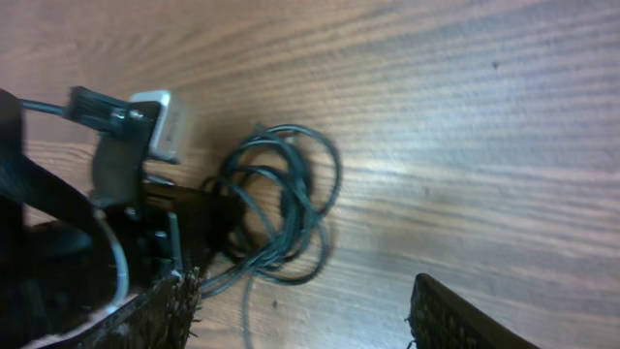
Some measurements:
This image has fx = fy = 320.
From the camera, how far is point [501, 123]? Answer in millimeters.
About 214mm.
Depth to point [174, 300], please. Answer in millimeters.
About 77mm.
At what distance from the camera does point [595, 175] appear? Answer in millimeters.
About 195mm.
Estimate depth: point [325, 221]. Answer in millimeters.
About 258mm.
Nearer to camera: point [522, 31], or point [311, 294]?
Point [522, 31].
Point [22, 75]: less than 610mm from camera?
Yep.
